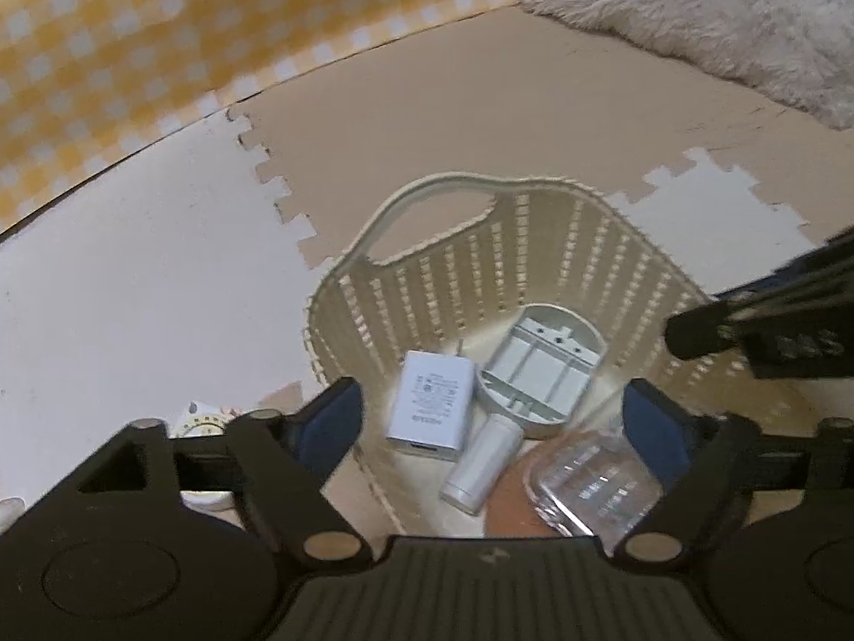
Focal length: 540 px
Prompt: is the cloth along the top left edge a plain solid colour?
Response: No, it's checked.

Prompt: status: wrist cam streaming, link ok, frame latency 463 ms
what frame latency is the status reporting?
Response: The frame latency is 463 ms.

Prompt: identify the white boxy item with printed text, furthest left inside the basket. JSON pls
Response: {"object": "charger"}

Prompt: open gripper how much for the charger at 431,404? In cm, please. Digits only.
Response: 3.7

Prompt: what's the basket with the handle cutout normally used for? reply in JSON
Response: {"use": "holding and carrying small items"}

